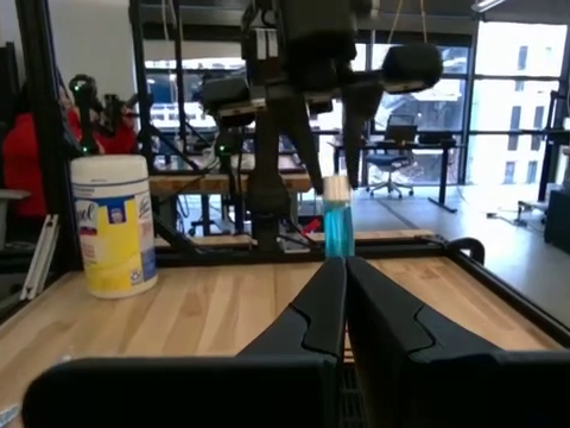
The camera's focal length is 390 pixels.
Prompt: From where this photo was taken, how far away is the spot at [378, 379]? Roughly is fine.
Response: 8 cm or so.

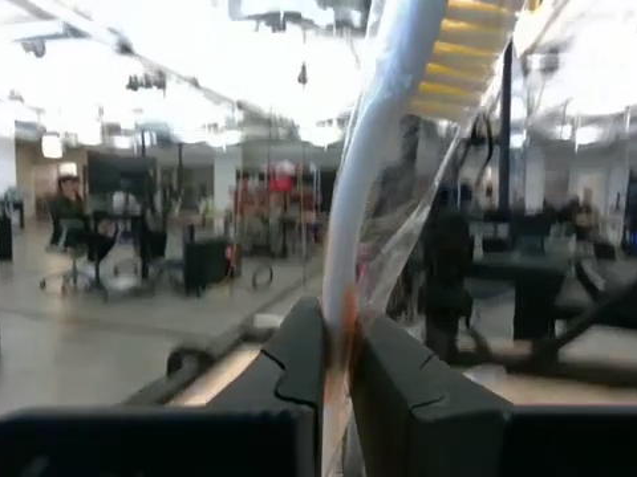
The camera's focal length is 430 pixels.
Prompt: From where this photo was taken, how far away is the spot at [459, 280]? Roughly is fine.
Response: 75 cm or so.

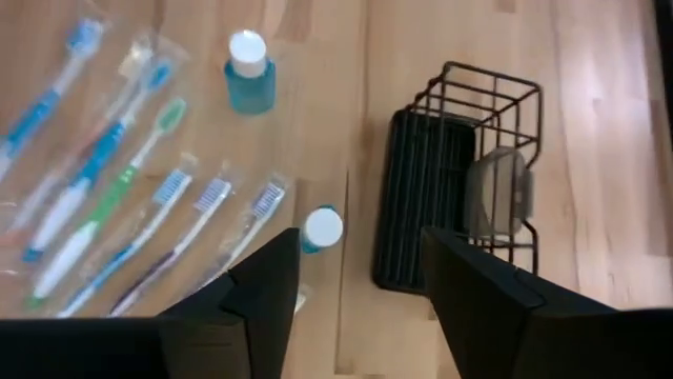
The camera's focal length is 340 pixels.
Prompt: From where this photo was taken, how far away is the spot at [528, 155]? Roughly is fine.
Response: 34 cm or so.

